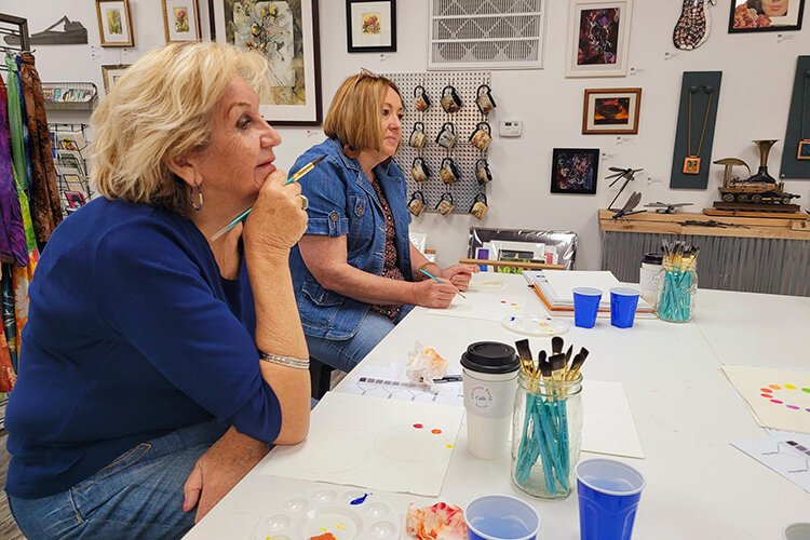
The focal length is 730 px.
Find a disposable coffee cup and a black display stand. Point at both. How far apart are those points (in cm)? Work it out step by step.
Disposable coffee cup: pixel (489, 396), depth ≈ 96.5 cm
Black display stand: pixel (697, 127), depth ≈ 238.1 cm
Offset in the image plane ≈ 105.8 cm
Depth offset = 238.1 - 96.5 = 141.6 cm
Distance = √(offset in the image plane² + depth offset²) = √(105.8² + 141.6²) = 176.8 cm
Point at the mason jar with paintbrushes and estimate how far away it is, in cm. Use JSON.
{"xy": [548, 421], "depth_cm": 89.5}
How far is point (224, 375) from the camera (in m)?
0.958
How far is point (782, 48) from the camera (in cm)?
228.5
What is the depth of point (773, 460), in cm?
97.5
